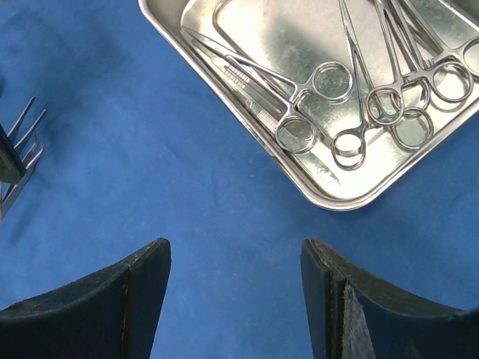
<question>Are my finger tips less than 20 inches off from the tray @ (289, 37)?</question>
<answer>yes</answer>
